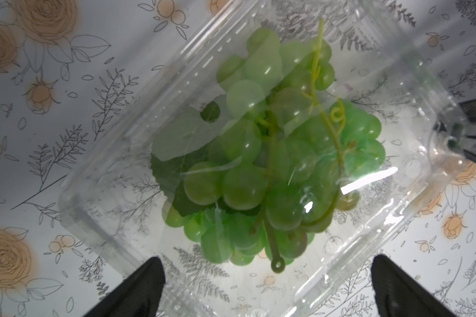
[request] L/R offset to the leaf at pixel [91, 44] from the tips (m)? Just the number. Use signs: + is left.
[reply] 0.119
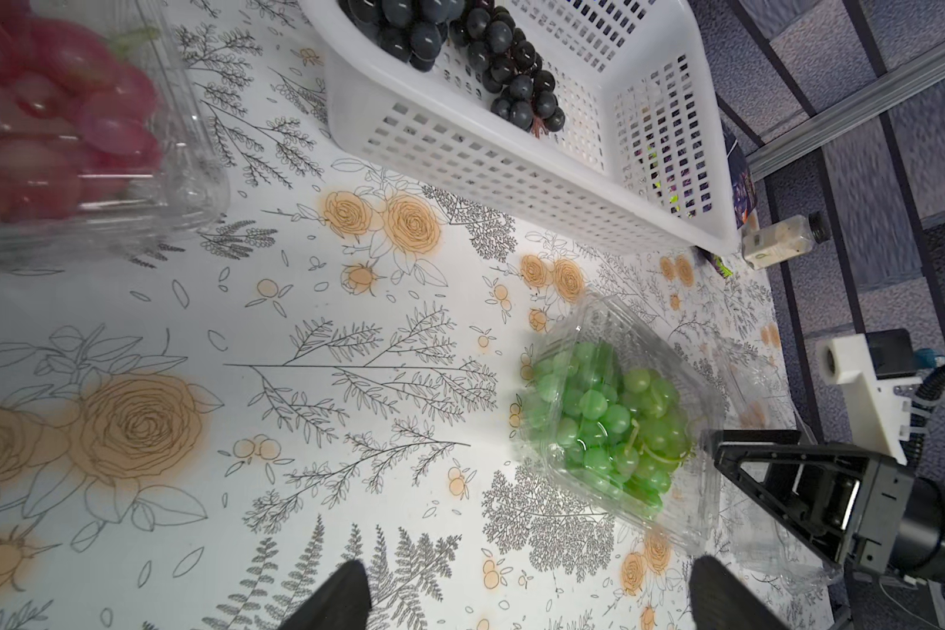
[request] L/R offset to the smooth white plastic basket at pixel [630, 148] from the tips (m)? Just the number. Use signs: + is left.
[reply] -0.111
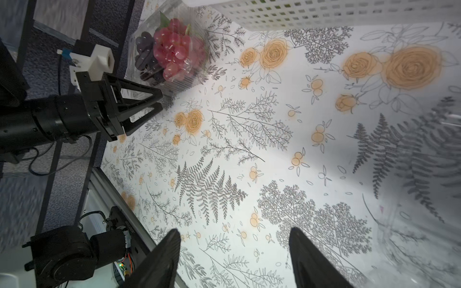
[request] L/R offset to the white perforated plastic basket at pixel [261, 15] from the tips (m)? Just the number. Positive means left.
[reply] -0.034
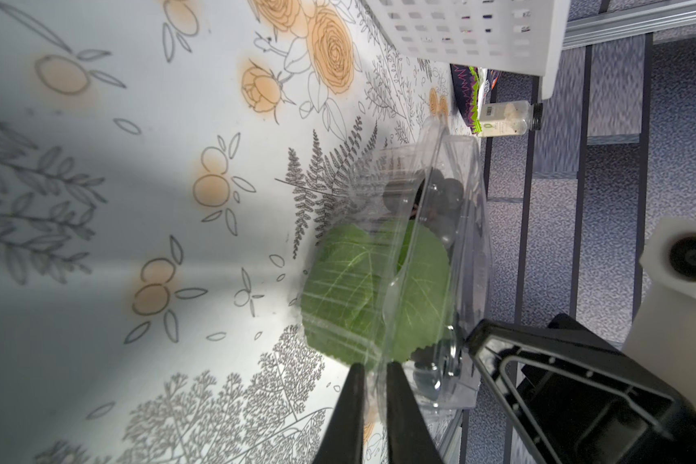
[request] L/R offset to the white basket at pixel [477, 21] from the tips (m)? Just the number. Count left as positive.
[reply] -0.054
